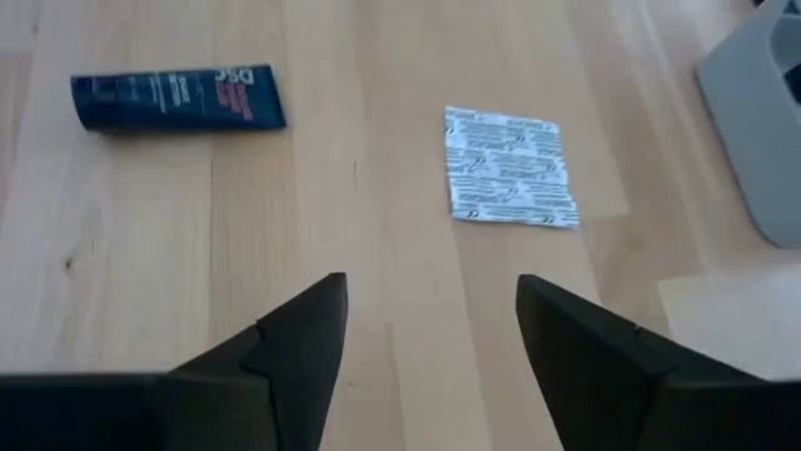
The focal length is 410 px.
Which direction, right or left, gets the small dark tube over to the white printed bandage packet strip?
right
To land on the small dark tube, should the white printed bandage packet strip move up or down on screen?
up
